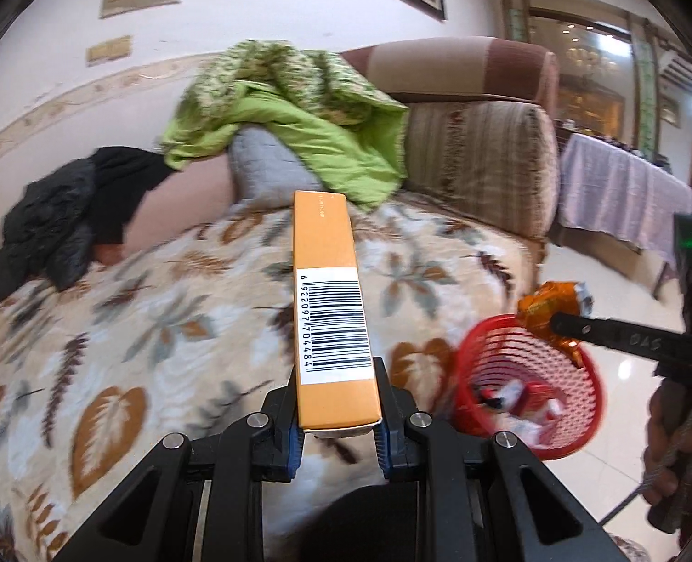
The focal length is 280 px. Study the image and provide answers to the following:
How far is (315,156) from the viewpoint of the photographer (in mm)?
742

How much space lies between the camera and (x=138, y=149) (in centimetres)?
68.8

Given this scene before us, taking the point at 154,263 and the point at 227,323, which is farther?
the point at 154,263

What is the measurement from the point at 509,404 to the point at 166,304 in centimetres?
55.5

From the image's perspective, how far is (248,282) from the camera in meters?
0.440

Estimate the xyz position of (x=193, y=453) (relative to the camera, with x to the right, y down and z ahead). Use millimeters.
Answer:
(-44, 50, 62)

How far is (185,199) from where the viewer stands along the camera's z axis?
0.683m

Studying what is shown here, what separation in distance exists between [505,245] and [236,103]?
842 mm

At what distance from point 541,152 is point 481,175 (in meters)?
0.173

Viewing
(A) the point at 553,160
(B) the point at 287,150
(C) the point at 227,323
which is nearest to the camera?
(C) the point at 227,323

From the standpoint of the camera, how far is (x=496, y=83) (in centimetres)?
51.6

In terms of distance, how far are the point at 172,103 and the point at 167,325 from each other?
2.922 ft

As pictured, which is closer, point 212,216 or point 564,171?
point 212,216

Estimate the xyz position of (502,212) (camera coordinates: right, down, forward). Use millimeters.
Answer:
(369, -165, 579)

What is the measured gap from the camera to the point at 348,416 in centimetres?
7.4

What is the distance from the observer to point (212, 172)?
729mm

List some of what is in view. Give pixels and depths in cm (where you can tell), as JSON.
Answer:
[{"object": "green quilt", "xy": [295, 106], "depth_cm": 74.4}, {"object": "leaf-patterned blanket", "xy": [157, 318], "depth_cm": 36.4}, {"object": "long orange box", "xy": [329, 304], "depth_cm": 9.5}, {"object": "grey pillow", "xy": [267, 166], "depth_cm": 69.7}, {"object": "striped armrest", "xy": [479, 161], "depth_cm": 60.4}, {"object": "cloth-covered table", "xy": [626, 194]}]

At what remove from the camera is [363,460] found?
9.01 inches
